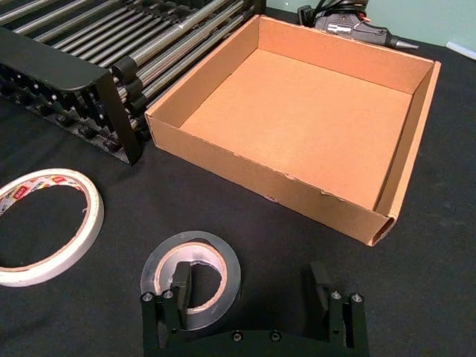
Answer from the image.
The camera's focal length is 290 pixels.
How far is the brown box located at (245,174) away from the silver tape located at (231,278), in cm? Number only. 8.0
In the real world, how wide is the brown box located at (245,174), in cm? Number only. 20.3
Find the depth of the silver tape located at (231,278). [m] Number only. 0.184
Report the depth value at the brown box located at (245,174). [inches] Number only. 8.9
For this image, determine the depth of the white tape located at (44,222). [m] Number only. 0.223
